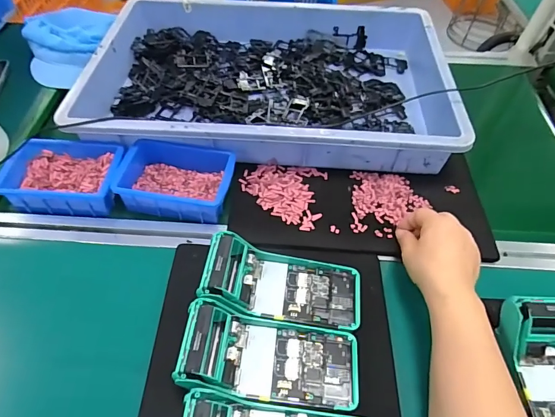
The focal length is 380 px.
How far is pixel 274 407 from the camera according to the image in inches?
13.77

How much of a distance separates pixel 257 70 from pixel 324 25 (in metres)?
0.162

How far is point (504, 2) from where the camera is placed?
0.851m

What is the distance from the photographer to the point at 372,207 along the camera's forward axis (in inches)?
20.20

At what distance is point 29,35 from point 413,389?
75.5 centimetres

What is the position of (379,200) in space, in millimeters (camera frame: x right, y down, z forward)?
(138, -11, 519)

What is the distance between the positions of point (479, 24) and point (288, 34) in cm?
156.4

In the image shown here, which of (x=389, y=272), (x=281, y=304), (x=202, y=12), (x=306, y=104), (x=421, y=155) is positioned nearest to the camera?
(x=281, y=304)

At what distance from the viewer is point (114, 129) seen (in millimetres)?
503

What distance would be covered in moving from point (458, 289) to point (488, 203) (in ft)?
2.670

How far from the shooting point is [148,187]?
51.6 centimetres

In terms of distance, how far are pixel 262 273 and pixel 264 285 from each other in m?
0.015

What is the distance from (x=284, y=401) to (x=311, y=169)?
0.310 m

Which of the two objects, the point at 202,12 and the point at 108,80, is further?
the point at 202,12

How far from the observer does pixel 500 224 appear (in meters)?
1.048

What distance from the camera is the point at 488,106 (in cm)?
85.1

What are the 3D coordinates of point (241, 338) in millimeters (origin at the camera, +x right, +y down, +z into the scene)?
(-38, 136, 397)

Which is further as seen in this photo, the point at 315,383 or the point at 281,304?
the point at 281,304

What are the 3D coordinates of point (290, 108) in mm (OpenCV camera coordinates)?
(21, -160, 605)

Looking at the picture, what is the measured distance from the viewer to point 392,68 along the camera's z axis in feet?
2.266

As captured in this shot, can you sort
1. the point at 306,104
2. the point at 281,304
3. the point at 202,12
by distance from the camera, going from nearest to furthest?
the point at 281,304, the point at 306,104, the point at 202,12

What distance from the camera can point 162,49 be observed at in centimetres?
66.3

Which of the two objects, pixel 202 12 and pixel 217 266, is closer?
pixel 217 266
